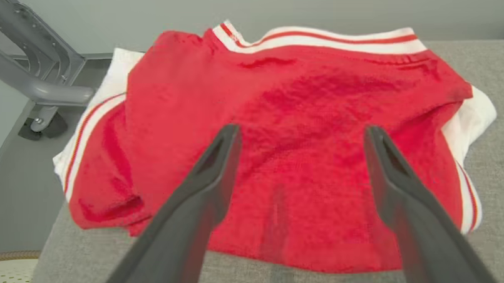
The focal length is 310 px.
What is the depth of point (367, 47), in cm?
17.4
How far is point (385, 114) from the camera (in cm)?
17.1
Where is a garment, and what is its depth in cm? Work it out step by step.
Position in the image: (310, 83)
Edges: (270, 261), (279, 29)
Size in pixels = sqrt((279 - 270)^2 + (261 - 29)^2) = 232 px
Real size ≈ 13.3 cm
Depth = focal length * real size / size in pixels = 310 * 13.3 / 232 = 17.8 cm
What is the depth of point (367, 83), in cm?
16.9
